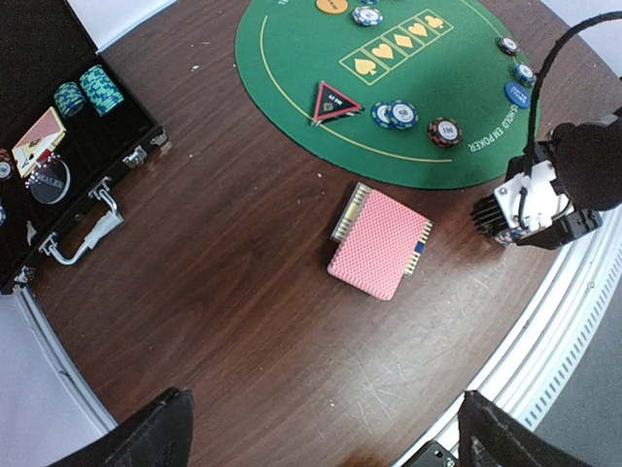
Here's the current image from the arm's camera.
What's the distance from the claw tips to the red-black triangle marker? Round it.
35 cm.
